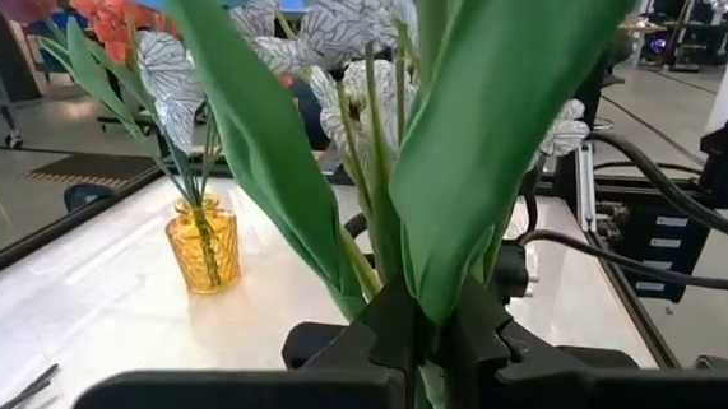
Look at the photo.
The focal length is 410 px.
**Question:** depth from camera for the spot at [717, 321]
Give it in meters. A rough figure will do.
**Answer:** 1.58 m.

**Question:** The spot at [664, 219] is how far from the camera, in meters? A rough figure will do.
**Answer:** 0.64 m.

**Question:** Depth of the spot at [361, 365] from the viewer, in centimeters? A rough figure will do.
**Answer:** 6 cm.

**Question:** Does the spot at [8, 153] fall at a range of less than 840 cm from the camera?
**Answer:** Yes.

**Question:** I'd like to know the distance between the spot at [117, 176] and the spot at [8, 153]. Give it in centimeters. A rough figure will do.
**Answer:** 131 cm.

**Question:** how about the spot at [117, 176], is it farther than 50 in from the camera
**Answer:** Yes.

